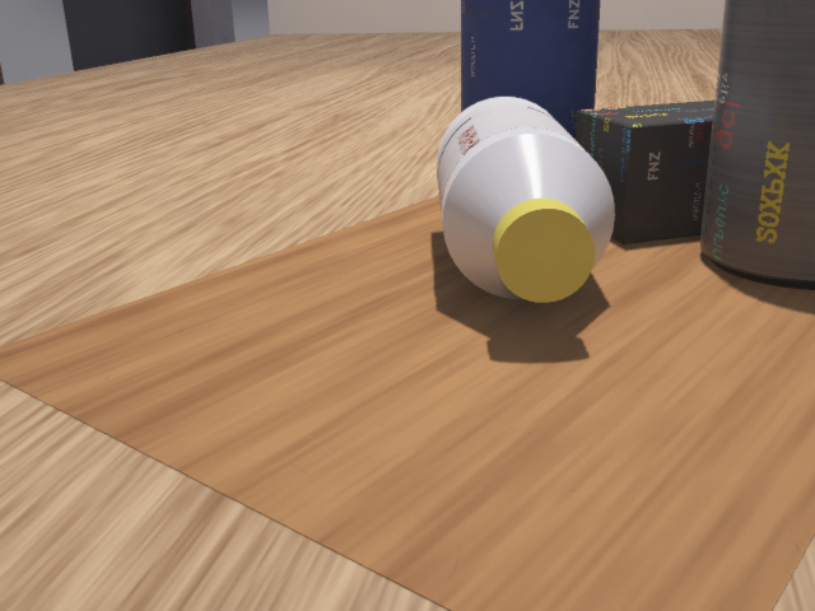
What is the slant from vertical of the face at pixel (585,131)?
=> 0 degrees
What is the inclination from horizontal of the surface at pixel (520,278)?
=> 90 degrees
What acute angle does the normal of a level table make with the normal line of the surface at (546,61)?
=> 90 degrees
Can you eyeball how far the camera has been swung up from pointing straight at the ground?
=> 69 degrees
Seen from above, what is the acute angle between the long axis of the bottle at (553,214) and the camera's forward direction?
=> 1 degree
